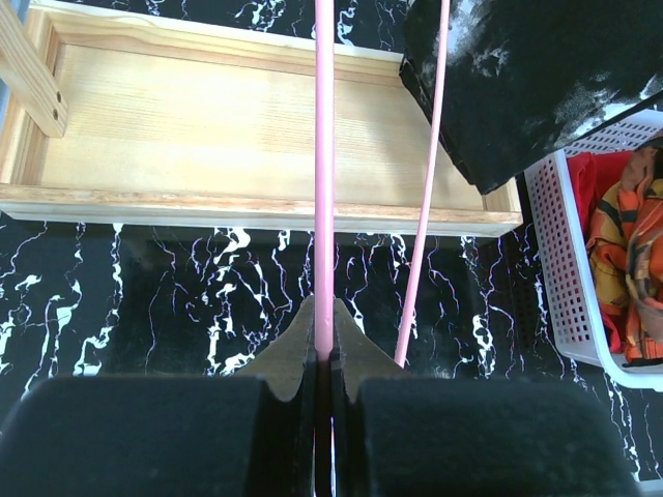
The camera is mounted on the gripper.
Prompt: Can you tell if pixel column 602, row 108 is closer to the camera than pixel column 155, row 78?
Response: Yes.

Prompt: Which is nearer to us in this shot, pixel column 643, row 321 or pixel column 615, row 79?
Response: Pixel column 615, row 79.

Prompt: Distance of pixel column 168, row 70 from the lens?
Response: 49.1 cm.

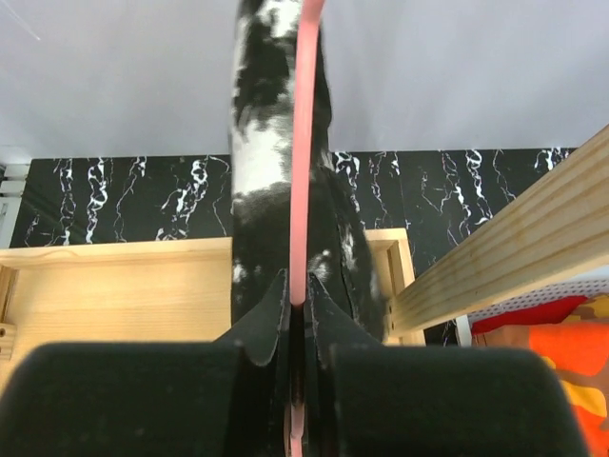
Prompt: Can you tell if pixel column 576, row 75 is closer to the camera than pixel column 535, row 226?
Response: No.

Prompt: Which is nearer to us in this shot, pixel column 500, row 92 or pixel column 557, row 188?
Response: Pixel column 557, row 188.

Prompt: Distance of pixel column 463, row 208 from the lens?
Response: 57.9 cm.

